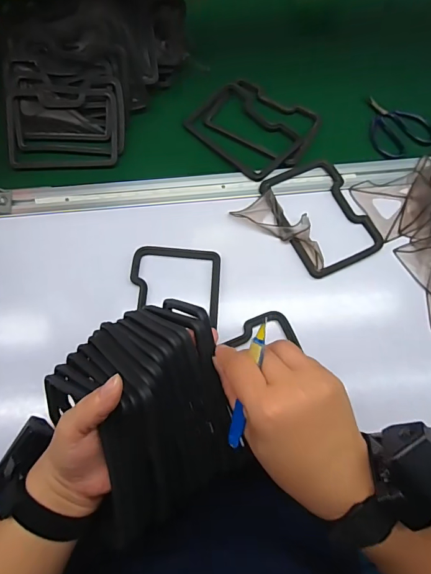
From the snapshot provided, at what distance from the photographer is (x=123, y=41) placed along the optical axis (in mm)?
497

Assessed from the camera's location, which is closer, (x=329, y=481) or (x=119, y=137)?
(x=329, y=481)

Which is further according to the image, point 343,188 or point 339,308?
point 343,188

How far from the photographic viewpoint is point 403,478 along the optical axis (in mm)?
253

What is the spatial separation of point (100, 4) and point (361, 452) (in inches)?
23.05

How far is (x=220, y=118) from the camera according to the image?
1.863 feet

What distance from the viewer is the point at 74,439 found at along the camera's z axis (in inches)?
11.12

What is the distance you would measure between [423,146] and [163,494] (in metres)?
0.559

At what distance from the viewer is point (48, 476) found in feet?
1.001

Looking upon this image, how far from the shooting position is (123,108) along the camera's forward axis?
52.8cm

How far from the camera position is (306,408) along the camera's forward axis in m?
0.265

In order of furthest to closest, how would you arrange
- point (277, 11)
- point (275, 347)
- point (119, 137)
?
point (277, 11) → point (119, 137) → point (275, 347)

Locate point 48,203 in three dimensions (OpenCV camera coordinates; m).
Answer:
(-0.220, -0.110, 0.501)

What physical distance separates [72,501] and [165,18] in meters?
0.617

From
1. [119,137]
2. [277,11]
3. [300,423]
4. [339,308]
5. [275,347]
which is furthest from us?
[277,11]

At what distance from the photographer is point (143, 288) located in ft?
1.527

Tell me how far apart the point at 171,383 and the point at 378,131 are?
0.475 metres

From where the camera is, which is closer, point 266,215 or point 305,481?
point 305,481

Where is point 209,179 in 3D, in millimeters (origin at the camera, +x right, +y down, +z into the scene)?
(-9, -149, 543)

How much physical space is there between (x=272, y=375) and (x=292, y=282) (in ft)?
0.722

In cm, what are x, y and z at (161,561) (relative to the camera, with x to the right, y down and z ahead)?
(-4.6, 23.0, 33.0)

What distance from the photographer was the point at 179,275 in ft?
1.560

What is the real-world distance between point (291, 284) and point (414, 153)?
28.2 centimetres
